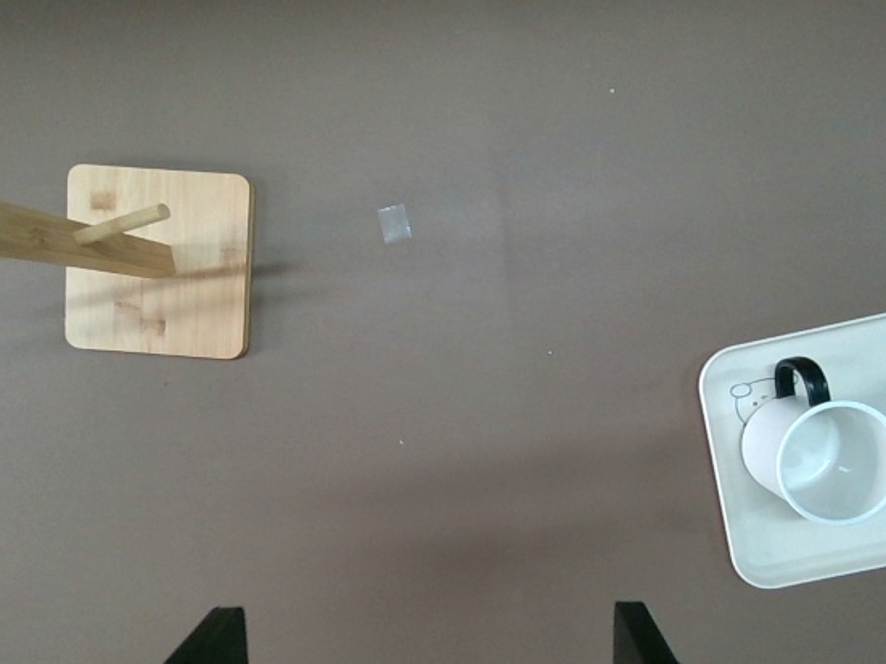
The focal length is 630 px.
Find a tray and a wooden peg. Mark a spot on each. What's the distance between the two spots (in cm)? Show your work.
Tray: pixel (880, 360), depth: about 53.3 cm
Wooden peg: pixel (155, 214), depth: about 38.8 cm
Gap in the image plane: about 55.8 cm
Depth gap = 53.3 - 38.8 = 14.5 cm
Total distance = sqrt(gap in the image plane^2 + depth gap^2) = sqrt(55.8^2 + 14.5^2) = 57.7 cm
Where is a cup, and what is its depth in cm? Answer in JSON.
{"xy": [827, 455], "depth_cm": 54.1}
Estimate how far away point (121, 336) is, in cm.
54.7
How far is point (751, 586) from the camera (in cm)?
55.3
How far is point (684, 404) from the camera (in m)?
0.54
